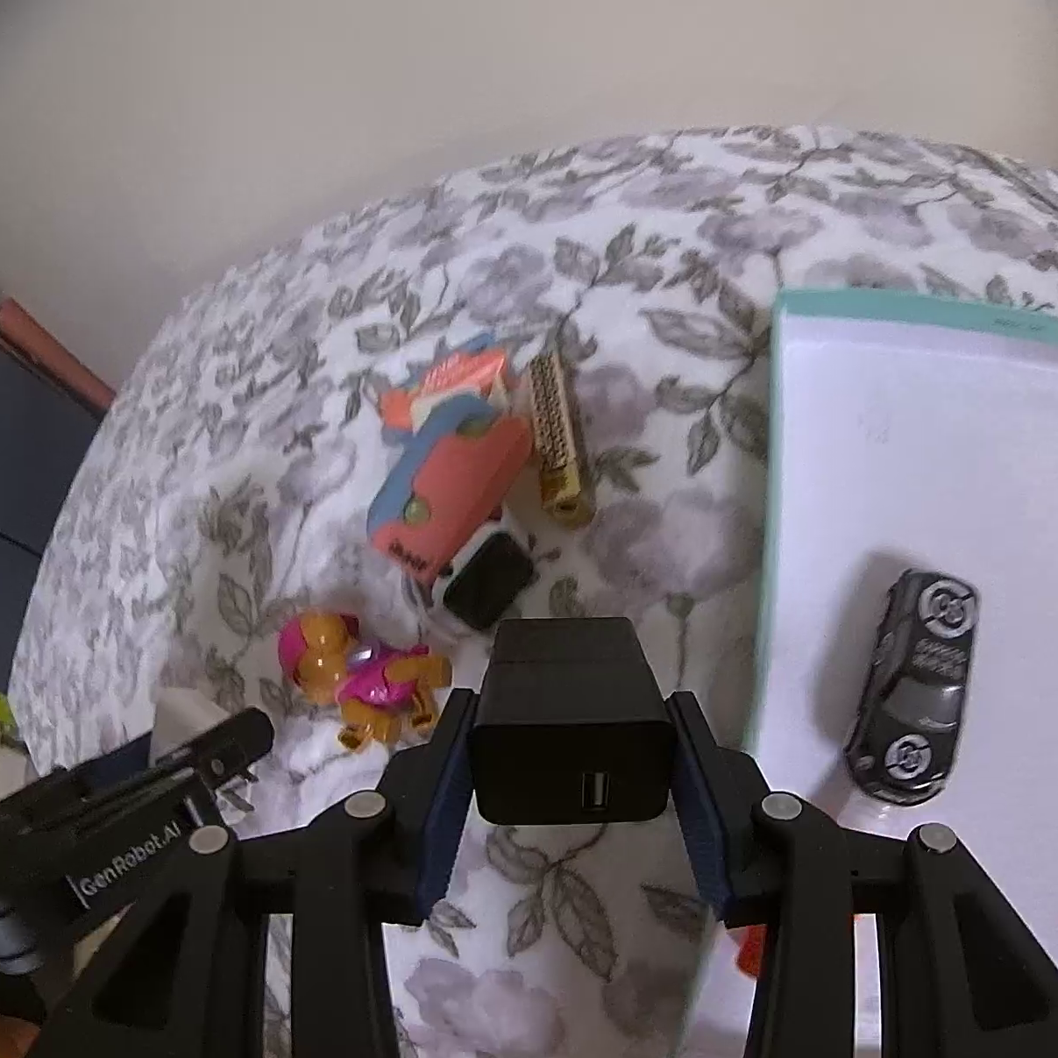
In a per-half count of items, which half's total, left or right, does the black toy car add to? right
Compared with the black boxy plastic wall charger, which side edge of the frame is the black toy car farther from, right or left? left
